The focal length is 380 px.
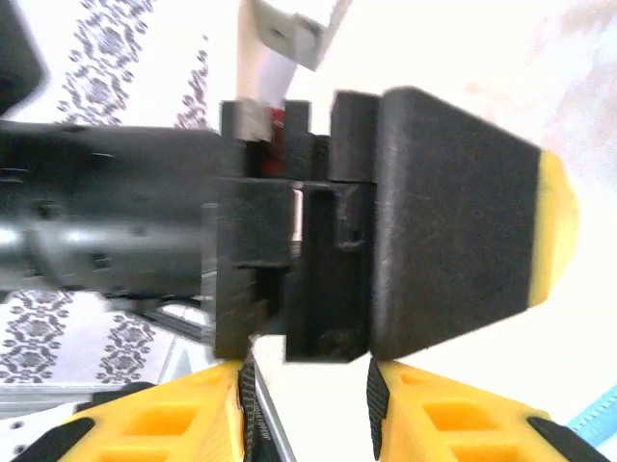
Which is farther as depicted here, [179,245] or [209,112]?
[209,112]

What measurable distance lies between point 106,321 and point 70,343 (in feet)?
0.194

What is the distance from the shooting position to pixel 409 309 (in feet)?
0.268

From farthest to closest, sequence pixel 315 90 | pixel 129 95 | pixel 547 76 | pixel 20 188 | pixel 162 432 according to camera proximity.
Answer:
pixel 129 95 → pixel 315 90 → pixel 547 76 → pixel 20 188 → pixel 162 432

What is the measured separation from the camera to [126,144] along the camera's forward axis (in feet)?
0.353

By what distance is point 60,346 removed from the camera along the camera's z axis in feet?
1.867

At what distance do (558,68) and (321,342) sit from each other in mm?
200

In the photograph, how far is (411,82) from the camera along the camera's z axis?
28.9 centimetres

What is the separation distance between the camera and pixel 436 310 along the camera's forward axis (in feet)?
0.270

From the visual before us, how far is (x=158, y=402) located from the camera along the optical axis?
7.0 centimetres

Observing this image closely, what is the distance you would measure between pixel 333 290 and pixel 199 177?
1.91 inches

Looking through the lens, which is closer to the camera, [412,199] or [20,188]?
[412,199]

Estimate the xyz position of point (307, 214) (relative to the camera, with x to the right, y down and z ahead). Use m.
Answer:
(0.000, -0.005, 0.084)

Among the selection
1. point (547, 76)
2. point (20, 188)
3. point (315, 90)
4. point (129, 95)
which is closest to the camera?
point (20, 188)

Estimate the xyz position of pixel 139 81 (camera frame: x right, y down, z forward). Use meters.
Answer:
(-0.211, -0.192, 0.469)

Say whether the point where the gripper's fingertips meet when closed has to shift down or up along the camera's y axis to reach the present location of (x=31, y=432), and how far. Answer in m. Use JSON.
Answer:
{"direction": "down", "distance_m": 0.102}

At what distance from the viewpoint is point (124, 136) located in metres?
0.110

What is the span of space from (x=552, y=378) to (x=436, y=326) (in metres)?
0.126

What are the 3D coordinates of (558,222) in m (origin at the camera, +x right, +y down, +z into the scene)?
(0.056, -0.003, 0.084)

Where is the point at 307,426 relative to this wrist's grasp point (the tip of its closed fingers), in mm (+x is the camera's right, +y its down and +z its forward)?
(-2, 119, 210)

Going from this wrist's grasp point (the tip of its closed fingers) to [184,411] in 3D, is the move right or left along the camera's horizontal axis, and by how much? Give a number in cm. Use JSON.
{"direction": "left", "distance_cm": 2.3}

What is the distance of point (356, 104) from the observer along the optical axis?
3.23 inches

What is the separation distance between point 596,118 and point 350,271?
166 millimetres

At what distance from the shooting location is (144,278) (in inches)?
4.29

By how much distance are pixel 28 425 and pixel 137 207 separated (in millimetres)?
262

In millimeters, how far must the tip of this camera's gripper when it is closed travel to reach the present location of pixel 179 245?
49
